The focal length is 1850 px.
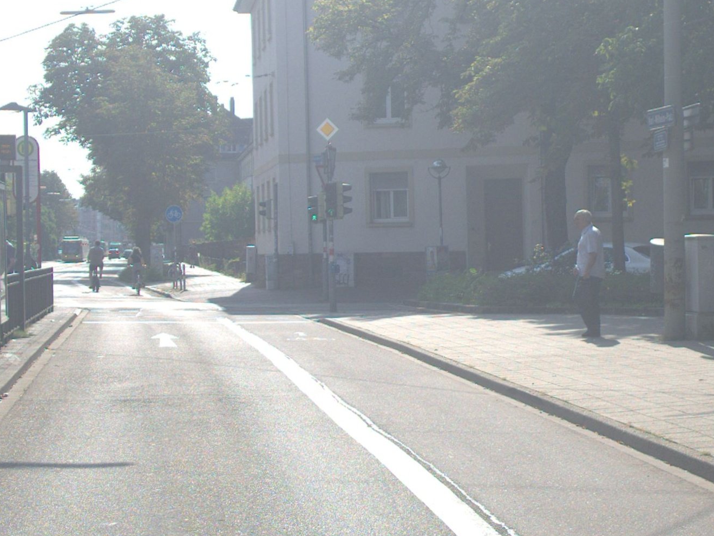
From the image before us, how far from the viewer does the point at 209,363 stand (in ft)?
75.3

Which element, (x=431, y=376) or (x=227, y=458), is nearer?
(x=227, y=458)

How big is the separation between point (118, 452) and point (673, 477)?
4035 mm

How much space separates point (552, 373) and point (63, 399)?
5365 mm

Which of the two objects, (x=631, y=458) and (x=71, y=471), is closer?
(x=71, y=471)

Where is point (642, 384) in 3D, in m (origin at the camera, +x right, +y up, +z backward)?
(2.75, -1.11, -17.82)

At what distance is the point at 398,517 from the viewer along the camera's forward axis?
10.4 metres

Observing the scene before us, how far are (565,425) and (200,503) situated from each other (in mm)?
5124

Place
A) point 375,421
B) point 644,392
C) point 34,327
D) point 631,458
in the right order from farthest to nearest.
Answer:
point 34,327
point 644,392
point 375,421
point 631,458

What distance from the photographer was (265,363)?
23034mm

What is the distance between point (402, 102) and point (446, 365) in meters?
34.0

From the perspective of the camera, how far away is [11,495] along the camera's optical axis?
1117cm

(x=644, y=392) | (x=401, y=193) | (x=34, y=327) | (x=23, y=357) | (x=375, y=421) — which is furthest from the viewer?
(x=401, y=193)

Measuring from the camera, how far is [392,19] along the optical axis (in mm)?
50843

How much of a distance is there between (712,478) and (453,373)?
9.36 metres

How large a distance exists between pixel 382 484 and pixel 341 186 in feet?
133

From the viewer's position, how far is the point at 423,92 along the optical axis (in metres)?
50.9

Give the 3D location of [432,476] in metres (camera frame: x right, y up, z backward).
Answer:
(0.50, -1.35, -12.11)

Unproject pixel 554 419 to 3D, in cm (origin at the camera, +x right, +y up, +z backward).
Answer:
(171, -130, -1608)

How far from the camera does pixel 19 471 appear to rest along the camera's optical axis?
12381mm

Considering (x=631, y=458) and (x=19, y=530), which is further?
(x=631, y=458)

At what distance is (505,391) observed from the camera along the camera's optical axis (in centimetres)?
1909

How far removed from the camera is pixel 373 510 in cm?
1058
